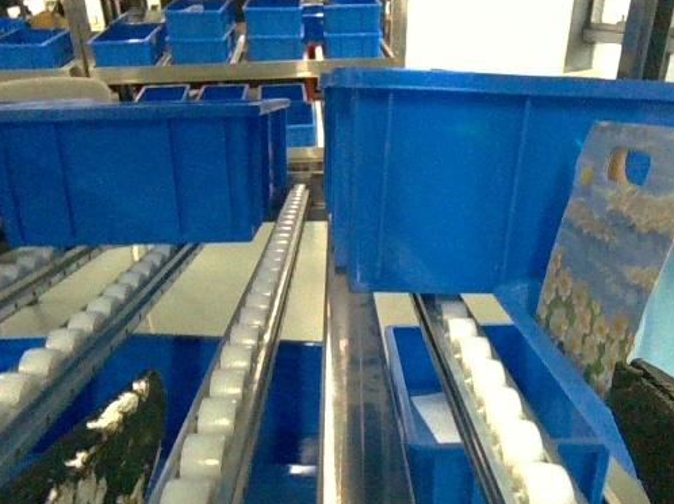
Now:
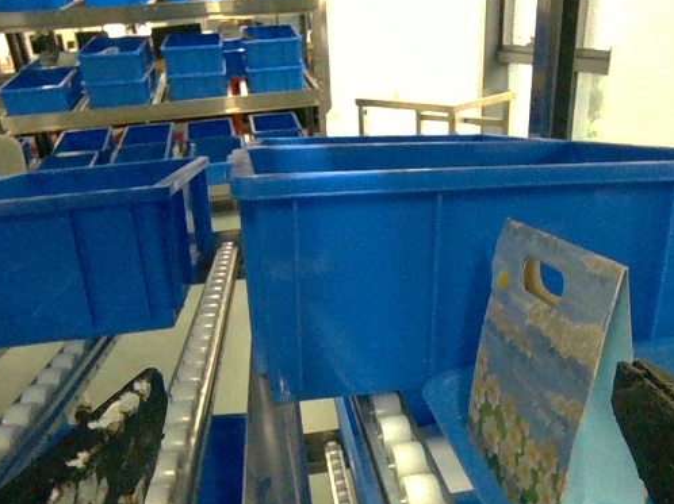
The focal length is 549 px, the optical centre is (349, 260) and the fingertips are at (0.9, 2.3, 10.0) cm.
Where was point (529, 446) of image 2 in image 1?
[599, 323]
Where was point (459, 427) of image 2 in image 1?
[529, 321]
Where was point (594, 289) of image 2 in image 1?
out of view
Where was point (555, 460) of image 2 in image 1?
[625, 326]
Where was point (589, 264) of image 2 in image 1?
out of view
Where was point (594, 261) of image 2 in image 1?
out of view
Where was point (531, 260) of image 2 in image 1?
[617, 151]
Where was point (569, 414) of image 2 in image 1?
[643, 280]
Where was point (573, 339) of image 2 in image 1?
[655, 212]
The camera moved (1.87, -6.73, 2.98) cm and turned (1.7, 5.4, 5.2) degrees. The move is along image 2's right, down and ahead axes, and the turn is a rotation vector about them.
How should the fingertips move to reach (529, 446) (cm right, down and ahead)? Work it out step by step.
In image 1: (599, 323)
Lens distortion: small
Corrected for the turn = (599, 323) rotated by (-1.7, -5.4, -5.2) degrees = (545, 317)
Parallax in y = 317 − 446 = -129 px
Pixels from centre = 317 − 260 = 57 px
Depth = (focal length × move down − pixels from centre × move ahead) / parallax = (549 × (-6.73) − 57 × 2.98) / (-129) = (-3694.77 − 169.86) / (-129) = -3864.63 / (-129) = 30.0 cm
Right of the camera ≈ 9.9 cm
Down from the camera ≈ 10.3 cm
From the fingertips = (right, down, depth) − fingertips = (9.9, 10.3, 30.0) − (0.9, 2.3, 10.0) = (9.0, 8.0, 20.0) cm
If I closed now, would that point be between the fingertips? no
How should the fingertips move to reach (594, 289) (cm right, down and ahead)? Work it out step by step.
In image 1: out of view, so can't triangulate
Depth by eye ≈ 24.8 cm
Right of the camera = (x − centre x) × depth / focal length = (594 − 349) × 24.8 / 549 = 11.1 cm
Down from the camera = (y − centre y) × depth / focal length = (289 − 260) × 24.8 / 549 = 1.3 cm
From the fingertips = (right, down, depth) − fingertips = (11.1, 1.3, 24.8) − (0.9, 2.3, 10.0) = (10.2, -1.0, 14.8) cm
If I closed now, would that point be between the fingertips? no
